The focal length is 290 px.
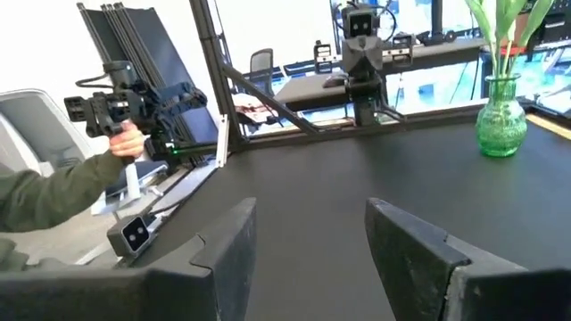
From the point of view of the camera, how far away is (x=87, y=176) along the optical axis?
0.575 meters

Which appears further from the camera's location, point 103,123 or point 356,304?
point 103,123

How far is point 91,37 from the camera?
2.660 metres

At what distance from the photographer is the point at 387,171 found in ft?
1.787

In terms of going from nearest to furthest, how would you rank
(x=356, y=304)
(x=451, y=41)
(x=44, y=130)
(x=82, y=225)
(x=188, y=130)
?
(x=356, y=304)
(x=451, y=41)
(x=44, y=130)
(x=82, y=225)
(x=188, y=130)

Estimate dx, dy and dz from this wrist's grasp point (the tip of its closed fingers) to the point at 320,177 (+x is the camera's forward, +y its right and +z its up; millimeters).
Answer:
(465, 47, -14)

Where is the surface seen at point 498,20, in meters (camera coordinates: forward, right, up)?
(0.455, 0.327, 0.223)

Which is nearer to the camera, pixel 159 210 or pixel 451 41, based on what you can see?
pixel 159 210

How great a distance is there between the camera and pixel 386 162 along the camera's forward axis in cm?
57.8

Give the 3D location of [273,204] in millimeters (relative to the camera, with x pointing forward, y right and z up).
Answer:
(511, -31, -76)

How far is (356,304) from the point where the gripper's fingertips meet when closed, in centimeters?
22.8

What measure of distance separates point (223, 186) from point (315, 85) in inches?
30.47

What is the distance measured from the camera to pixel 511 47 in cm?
47.5

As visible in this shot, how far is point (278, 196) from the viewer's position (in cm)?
53.6

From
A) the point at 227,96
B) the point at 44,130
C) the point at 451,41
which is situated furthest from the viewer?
the point at 44,130

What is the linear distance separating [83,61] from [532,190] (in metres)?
3.376

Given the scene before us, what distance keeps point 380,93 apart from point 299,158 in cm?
25.9

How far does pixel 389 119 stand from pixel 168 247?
60.2 centimetres

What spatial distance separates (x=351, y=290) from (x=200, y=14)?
0.697 metres

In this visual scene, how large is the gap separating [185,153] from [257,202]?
1.561ft

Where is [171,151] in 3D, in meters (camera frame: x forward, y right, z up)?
(0.918, -0.379, 0.033)

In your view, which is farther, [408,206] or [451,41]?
[451,41]

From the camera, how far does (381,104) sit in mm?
756

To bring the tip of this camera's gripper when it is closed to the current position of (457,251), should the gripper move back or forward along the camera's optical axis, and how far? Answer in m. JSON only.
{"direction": "back", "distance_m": 0.043}

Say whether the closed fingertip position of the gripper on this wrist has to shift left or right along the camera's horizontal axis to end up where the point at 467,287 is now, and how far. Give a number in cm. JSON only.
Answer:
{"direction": "right", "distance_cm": 2.4}

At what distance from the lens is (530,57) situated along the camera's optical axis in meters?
1.994

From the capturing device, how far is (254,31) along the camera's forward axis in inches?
123.83
